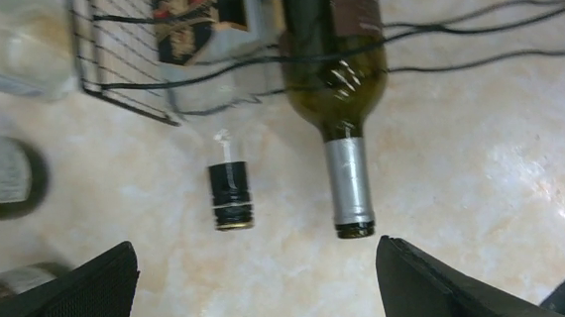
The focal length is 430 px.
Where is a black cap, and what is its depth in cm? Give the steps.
Pixel: (227, 173)
Edges: (226, 164), (236, 229)
Span in pixels = √((236 - 226)² + (229 - 164)²) = 66 px
Physical span ≈ 4.7 cm
Depth = focal length × physical span / span in pixels = 430 × 4.7 / 66 = 30.6 cm
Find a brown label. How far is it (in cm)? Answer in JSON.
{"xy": [355, 5], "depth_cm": 27.2}
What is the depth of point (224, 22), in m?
0.280
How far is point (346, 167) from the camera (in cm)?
29.4
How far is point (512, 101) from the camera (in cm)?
33.8
